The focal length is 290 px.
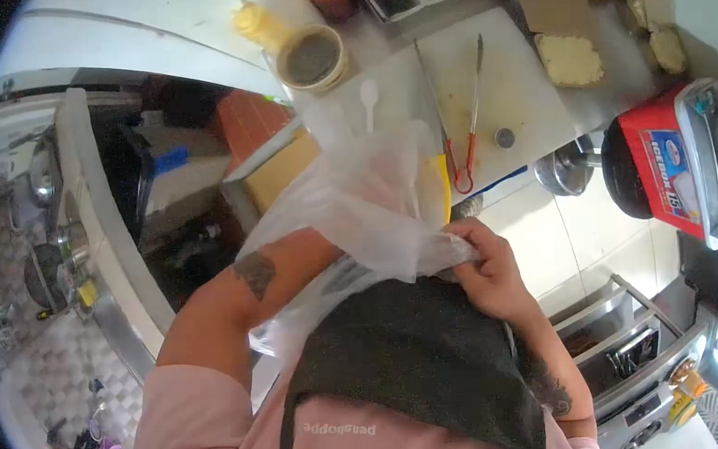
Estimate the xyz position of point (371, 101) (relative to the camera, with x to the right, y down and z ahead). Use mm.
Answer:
(18, -219, 475)

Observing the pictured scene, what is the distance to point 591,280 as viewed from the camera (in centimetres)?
118.0

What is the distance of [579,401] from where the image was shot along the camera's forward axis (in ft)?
0.76

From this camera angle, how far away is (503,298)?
0.26m

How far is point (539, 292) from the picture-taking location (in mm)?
1212

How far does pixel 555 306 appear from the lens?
122.1 centimetres

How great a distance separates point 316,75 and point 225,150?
2.772 feet

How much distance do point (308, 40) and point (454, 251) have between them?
415mm

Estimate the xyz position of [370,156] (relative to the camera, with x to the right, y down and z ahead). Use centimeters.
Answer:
(1.4, -9.2, 38.1)

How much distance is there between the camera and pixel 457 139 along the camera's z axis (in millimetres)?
466

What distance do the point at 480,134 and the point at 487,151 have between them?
3.3 cm

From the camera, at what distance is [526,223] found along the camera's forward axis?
1.20 meters

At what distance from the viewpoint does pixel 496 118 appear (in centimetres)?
43.5

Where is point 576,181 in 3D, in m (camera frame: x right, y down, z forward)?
(0.997, -0.219, 1.027)

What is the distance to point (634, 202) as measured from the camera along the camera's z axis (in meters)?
0.54

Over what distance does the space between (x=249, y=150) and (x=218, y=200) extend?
0.876 feet
